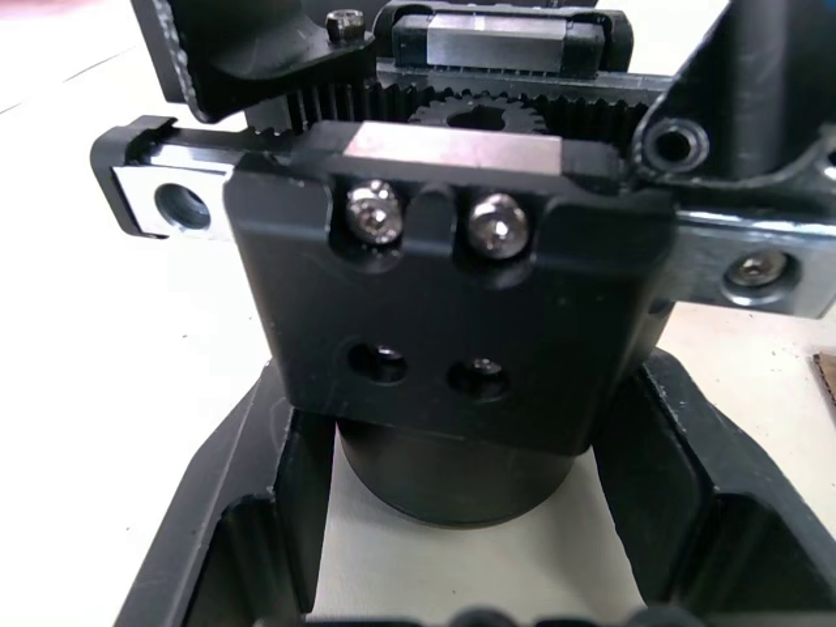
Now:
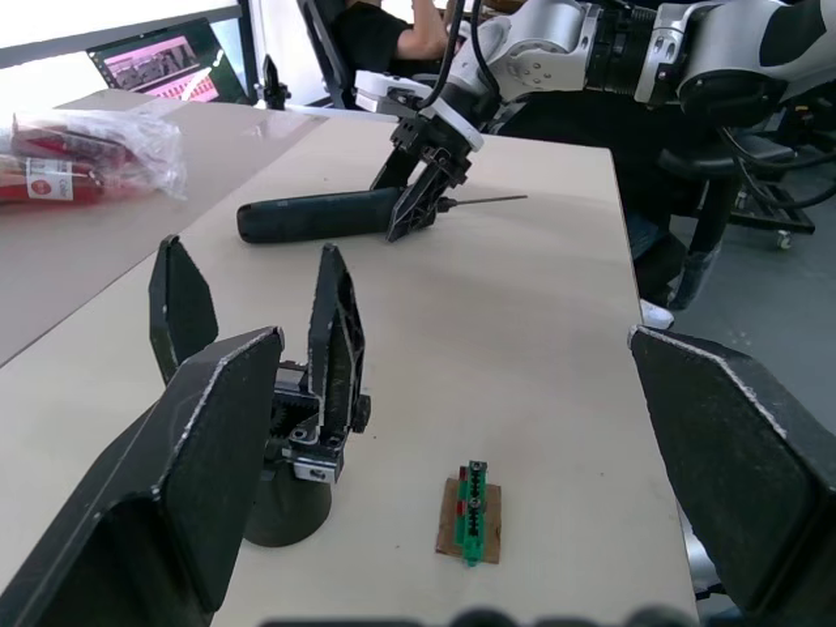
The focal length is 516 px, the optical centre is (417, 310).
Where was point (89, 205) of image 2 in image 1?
out of view
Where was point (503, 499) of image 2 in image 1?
out of view
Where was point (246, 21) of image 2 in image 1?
out of view
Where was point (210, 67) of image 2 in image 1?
out of view
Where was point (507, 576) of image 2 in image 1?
out of view
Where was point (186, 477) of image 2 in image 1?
on the gripper
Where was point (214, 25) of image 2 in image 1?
out of view
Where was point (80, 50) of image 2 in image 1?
out of view
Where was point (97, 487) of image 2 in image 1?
on the gripper
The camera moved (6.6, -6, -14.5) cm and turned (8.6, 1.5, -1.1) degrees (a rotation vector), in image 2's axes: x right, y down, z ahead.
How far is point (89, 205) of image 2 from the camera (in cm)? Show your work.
In image 1: out of view, so can't triangulate
Estimated depth ≈ 49.7 cm
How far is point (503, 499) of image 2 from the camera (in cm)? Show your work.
In image 1: out of view, so can't triangulate
Estimated depth ≈ 25.3 cm
